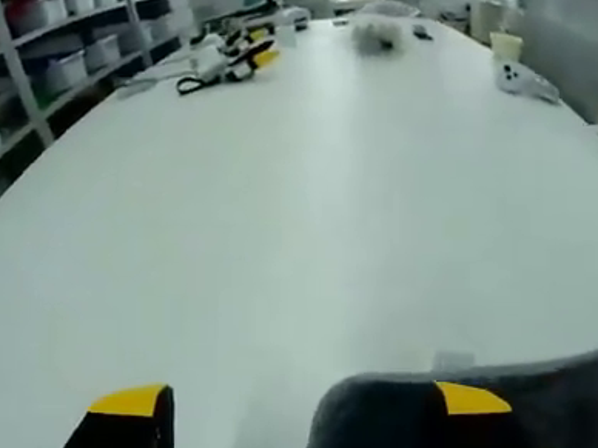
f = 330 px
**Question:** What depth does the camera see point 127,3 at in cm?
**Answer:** 219.3 centimeters.

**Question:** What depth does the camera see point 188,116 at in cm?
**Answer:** 55.5 centimeters.

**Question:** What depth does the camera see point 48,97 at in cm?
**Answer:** 192.0 centimeters.

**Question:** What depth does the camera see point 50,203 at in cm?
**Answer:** 42.3 centimeters.

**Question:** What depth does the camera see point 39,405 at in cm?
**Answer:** 17.5 centimeters.

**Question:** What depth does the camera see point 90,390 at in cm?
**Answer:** 18.7 centimeters.

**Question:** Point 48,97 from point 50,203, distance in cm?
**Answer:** 241.6 centimeters.

